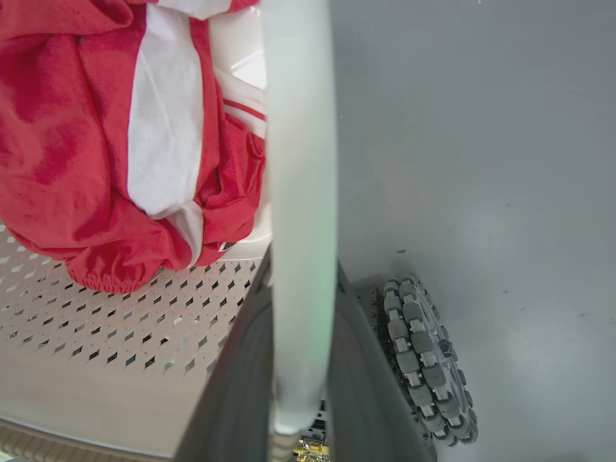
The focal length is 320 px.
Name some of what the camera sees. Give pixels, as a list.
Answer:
- basket wall [15,308]

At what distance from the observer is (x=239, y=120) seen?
0.687 ft

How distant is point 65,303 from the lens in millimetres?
206

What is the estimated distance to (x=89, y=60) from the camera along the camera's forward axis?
0.571 feet

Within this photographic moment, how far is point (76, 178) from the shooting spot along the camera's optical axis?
0.185m

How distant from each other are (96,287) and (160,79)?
0.147 m

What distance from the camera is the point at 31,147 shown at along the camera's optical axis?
0.176m

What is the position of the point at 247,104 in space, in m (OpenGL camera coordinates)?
(-0.040, 0.083, -0.205)

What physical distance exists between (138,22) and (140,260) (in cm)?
14.7

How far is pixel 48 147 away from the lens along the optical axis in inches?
6.97

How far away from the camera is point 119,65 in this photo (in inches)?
6.80

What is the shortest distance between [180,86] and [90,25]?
0.059 m

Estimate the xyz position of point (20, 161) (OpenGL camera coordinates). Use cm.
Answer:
(-17.8, 4.3, -18.3)

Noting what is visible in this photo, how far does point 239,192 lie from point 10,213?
0.493 feet

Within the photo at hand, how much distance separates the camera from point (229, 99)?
0.205m
